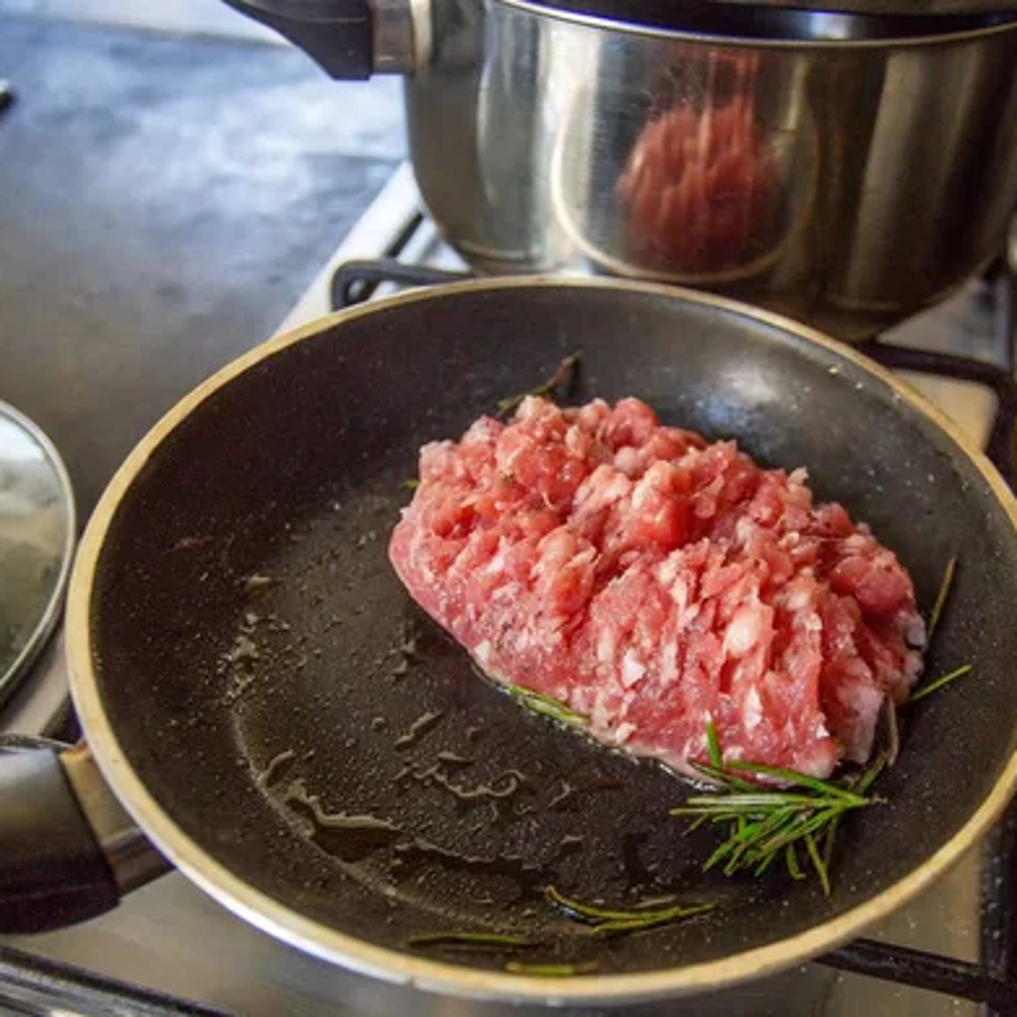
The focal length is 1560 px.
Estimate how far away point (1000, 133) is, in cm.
46.8
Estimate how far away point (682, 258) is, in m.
0.48
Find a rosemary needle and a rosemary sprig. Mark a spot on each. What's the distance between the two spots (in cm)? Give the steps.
Rosemary needle: at (622, 916), depth: about 36.8 cm
Rosemary sprig: at (768, 815), depth: about 38.4 cm
Difference in the image plane: about 4.2 cm
Depth difference = 38.4 - 36.8 = 1.6 cm
Straight-line distance = sqrt(difference in the image plane^2 + depth difference^2) = sqrt(4.2^2 + 1.6^2) = 4.5 cm
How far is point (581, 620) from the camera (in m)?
0.42
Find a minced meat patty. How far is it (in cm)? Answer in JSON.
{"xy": [661, 586], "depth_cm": 41.5}
